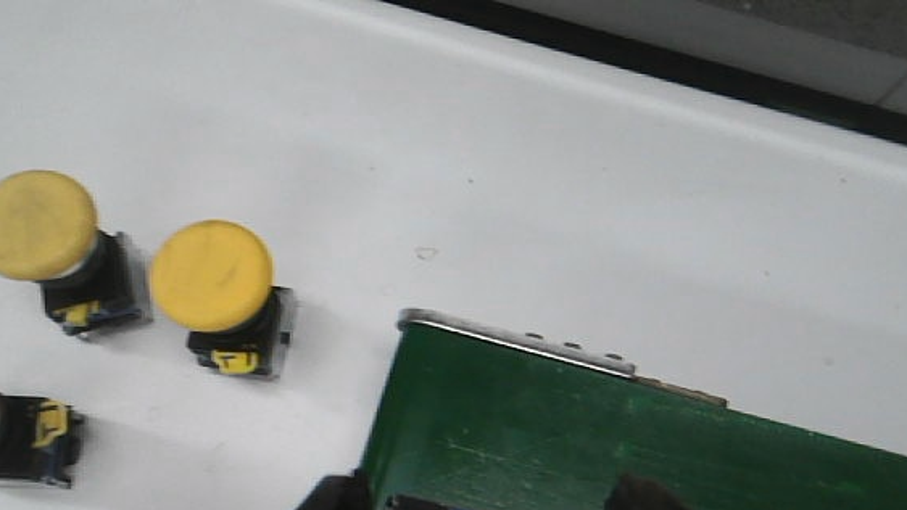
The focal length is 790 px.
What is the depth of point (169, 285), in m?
0.253
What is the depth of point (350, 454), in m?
0.316
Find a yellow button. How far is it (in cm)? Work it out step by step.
Pixel: (213, 269)
Edge pixels: (171, 317), (254, 234)
Span in pixels = √((254 - 171)² + (317 - 234)²) = 117 px
Physical span ≈ 3.7 cm
Depth = focal length · physical span / span in pixels = 790 · 3.7 / 117 = 25.0 cm
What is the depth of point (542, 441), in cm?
25.4
